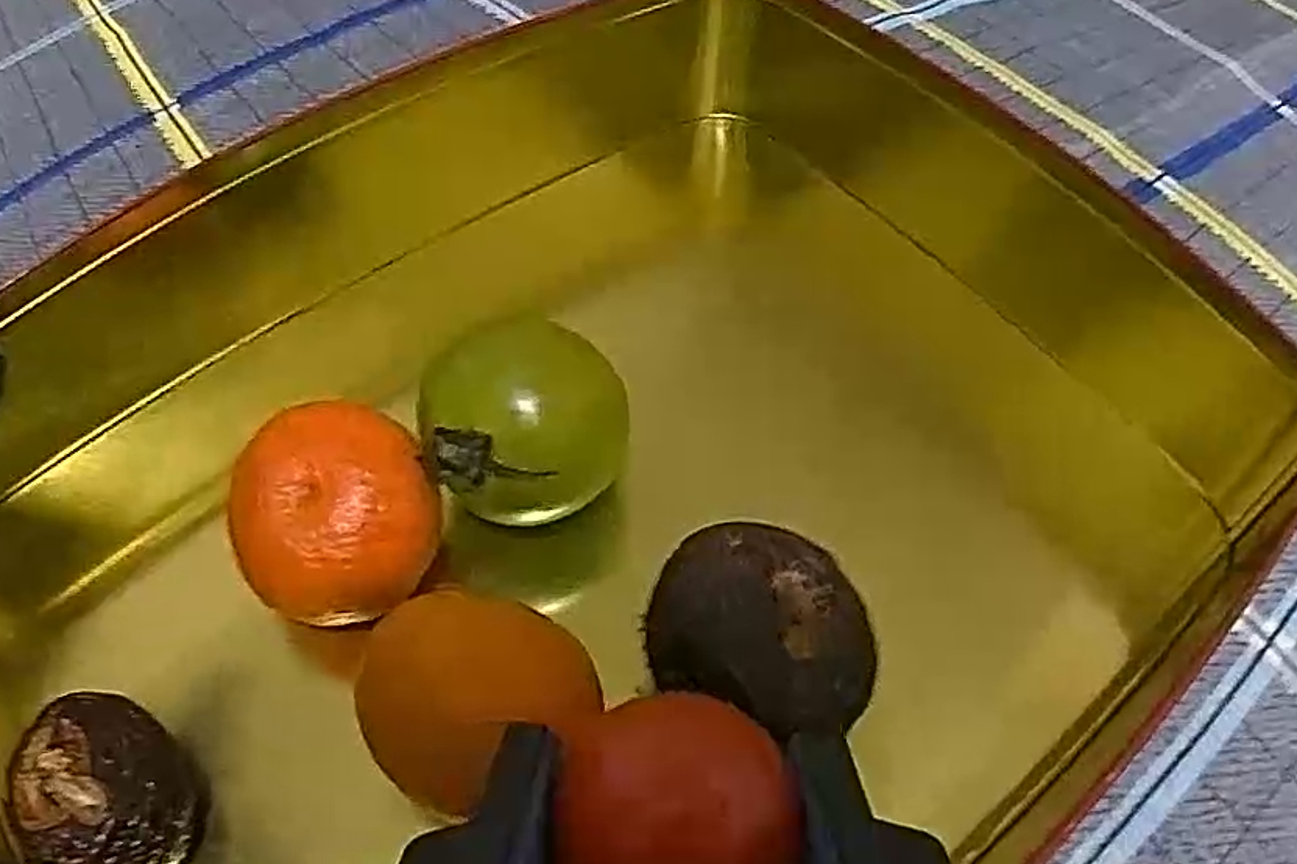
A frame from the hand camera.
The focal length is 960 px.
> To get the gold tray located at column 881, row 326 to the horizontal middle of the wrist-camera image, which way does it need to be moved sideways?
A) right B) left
B)
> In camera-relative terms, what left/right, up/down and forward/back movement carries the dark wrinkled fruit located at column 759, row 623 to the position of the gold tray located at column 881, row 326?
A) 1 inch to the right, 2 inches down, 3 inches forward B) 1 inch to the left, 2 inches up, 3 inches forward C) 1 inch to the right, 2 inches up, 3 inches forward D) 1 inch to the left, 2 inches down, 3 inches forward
C)
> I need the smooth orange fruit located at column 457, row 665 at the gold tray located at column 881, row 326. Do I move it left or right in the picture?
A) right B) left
A)
